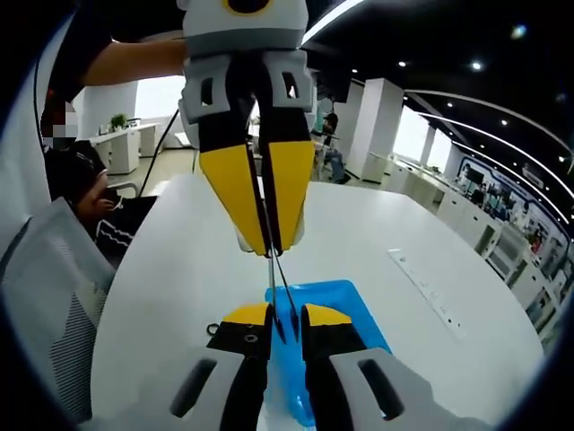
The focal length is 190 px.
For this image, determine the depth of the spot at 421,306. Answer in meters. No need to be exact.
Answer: 0.3
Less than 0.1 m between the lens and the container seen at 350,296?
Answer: no
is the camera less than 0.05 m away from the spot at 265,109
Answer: no
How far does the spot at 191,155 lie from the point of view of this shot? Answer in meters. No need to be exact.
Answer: 3.4
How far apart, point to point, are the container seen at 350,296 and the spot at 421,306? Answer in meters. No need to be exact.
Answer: 0.2
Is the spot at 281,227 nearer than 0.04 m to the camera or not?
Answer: no
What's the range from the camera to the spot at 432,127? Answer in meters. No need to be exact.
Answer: 4.1
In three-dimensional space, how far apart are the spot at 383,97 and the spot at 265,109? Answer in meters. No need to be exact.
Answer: 4.5
